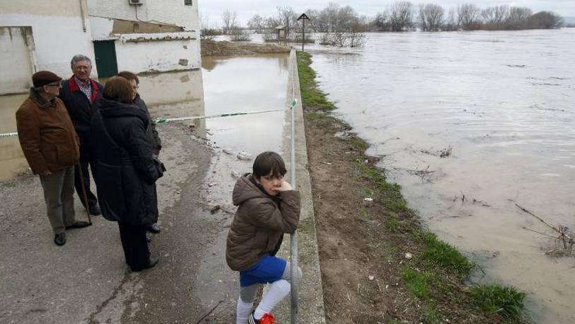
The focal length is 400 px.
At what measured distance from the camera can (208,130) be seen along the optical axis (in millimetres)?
9264

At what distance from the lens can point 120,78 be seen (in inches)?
128

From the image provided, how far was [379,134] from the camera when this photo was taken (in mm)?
10066

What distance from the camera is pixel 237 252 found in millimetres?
2705

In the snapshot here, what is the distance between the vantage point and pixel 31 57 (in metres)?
14.0

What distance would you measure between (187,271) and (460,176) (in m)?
5.42

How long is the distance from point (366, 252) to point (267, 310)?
2014 millimetres

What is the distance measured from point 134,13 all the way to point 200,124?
15.8 metres

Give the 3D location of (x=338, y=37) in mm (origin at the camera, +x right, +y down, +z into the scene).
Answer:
(5732, -13936, 44776)

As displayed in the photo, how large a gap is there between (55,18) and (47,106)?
45.8 feet

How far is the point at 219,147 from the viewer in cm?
799

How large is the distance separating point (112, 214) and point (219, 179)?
2.86 meters

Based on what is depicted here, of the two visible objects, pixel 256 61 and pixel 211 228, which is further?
pixel 256 61

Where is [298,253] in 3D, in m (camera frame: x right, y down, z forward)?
(0.11, 0.93, 4.07)

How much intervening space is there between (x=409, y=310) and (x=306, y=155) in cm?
409

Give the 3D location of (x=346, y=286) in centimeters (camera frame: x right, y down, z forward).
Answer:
(58, 122, 394)

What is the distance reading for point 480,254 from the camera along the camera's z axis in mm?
4905

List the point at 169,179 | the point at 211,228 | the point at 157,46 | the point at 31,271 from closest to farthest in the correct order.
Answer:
1. the point at 31,271
2. the point at 211,228
3. the point at 169,179
4. the point at 157,46

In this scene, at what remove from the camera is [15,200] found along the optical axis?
5.39 meters

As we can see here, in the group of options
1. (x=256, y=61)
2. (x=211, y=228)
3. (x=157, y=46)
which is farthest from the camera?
(x=256, y=61)

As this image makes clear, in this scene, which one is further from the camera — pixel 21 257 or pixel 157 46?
pixel 157 46

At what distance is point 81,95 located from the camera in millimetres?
4496

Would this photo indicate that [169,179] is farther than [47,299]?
Yes
